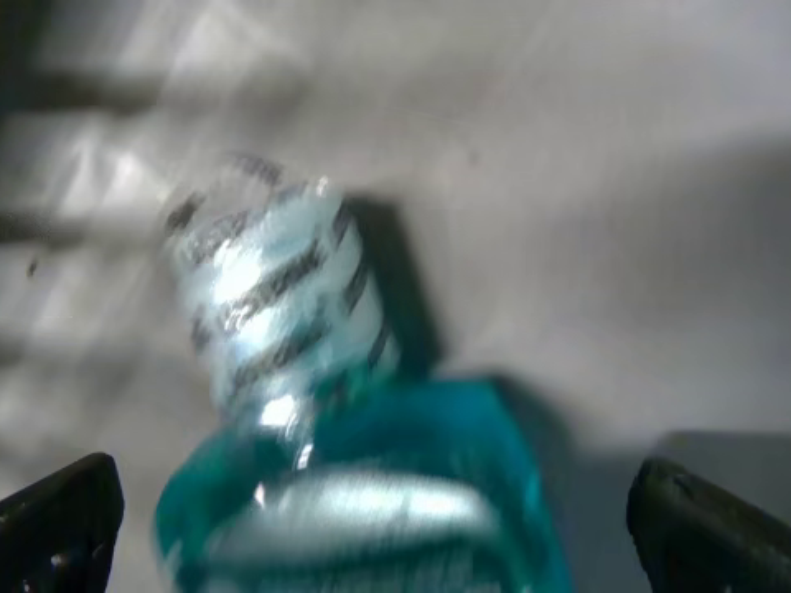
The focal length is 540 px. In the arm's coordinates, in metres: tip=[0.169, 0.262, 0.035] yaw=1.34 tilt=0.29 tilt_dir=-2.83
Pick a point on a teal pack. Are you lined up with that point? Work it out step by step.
Teal pack: pixel (475, 493)
Going straight down, the gripper lands at: (366, 486)
Gap right in the picture ~ 0.018 m
Gap up in the picture ~ 0.007 m
Picture right, in the arm's axes = (cos(yaw), sin(yaw)) = (cos(1.34), sin(1.34)) = (0.229, 0.973)
Picture up, in the arm's axes = (-sin(yaw), cos(yaw)) = (-0.973, 0.229)
Move = gap right * picture right + gap up * picture up = 0.018 * (0.229, 0.973) + 0.007 * (-0.973, 0.229) = (-0.003, 0.019) m
Goal = tip + move = (0.169, 0.262) + (-0.003, 0.019) = (0.166, 0.281) m
Distance to move = sqrt((-0.003)**2 + 0.019**2) = 0.019 m
Lined up (within 0.02 m)? 0.019 < 0.02, so yes
